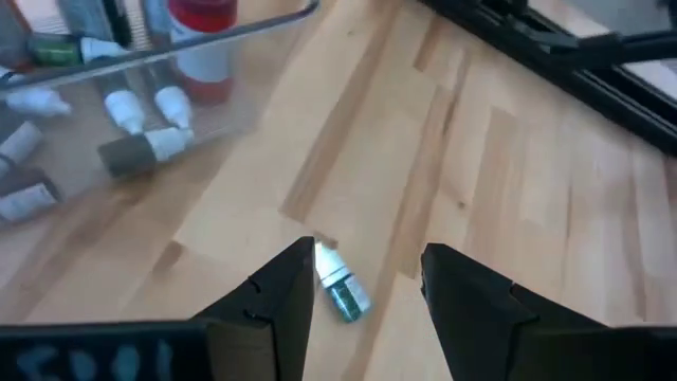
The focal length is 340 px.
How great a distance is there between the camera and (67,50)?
0.194m

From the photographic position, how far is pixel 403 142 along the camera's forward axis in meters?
0.272

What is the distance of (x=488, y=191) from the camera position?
0.921ft

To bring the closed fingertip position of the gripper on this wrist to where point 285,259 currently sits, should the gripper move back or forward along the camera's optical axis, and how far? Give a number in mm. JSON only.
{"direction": "back", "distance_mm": 23}

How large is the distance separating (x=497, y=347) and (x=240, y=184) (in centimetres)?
17.9

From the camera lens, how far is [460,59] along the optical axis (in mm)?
338

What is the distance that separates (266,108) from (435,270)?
7.37 inches

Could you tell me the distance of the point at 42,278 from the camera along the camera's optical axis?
0.164 meters

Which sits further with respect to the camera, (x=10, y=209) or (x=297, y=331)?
(x=10, y=209)

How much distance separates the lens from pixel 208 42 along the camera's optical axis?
176mm

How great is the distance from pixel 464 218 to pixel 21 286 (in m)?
0.267

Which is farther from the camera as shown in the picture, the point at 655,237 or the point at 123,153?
the point at 655,237

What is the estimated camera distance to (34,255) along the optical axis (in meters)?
0.167

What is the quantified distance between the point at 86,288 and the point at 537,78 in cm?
43.1

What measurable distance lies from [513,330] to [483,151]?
26.1 centimetres

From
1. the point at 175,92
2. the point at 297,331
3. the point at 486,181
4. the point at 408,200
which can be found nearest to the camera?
the point at 297,331

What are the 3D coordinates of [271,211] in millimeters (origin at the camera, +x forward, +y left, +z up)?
(214, 44, -11)

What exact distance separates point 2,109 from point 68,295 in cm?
10.6

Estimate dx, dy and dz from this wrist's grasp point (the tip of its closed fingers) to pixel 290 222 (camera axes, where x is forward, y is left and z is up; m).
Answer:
(0.106, 0.042, 0.001)

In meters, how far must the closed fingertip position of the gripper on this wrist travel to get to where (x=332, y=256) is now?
0.103

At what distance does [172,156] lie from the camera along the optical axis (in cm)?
20.8

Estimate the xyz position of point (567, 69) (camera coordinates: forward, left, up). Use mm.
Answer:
(367, -244, 135)

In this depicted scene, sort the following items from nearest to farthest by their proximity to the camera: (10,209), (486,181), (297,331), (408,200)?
(297,331)
(10,209)
(408,200)
(486,181)

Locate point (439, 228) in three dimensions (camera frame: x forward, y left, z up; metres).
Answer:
(0.251, -0.072, -0.025)

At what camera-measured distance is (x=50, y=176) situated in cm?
18.2

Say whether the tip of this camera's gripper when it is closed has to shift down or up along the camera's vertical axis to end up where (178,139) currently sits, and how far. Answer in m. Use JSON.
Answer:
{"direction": "up", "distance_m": 0.051}

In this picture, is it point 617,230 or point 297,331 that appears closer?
point 297,331
